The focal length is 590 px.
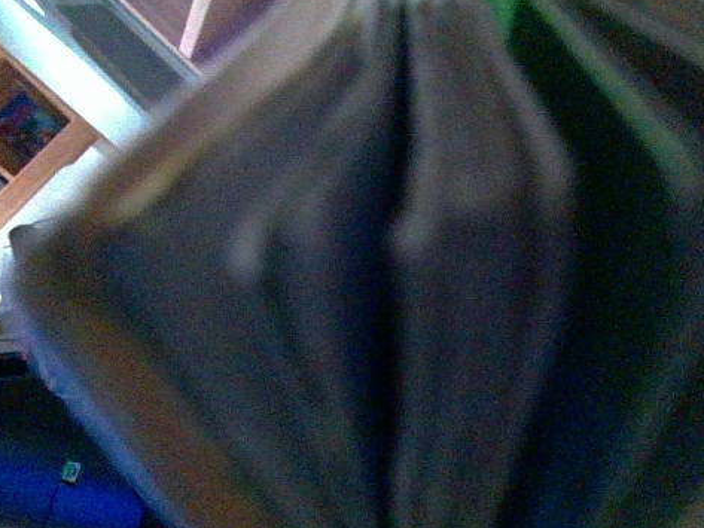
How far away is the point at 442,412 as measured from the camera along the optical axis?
0.213 feet

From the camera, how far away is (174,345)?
6.1cm

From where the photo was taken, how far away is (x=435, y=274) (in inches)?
2.38

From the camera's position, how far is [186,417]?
0.06m

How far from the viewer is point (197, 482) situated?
62 millimetres

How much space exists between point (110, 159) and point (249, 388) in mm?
32

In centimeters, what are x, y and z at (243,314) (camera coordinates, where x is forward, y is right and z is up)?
(6.2, -1.1, -0.5)

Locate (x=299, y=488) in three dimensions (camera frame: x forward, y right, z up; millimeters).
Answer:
(63, -6, -24)

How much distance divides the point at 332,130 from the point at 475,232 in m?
0.02

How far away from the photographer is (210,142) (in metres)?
0.07

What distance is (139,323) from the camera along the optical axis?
6.0 cm

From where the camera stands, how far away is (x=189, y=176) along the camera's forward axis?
0.06 m

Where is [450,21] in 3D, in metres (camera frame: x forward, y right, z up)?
(0.075, 0.012, 0.030)

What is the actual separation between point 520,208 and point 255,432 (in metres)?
0.04

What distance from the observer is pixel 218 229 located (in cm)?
6.2

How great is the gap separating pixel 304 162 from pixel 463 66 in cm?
2.3

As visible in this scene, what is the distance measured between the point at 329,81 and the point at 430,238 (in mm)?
24

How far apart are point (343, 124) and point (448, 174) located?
14 millimetres
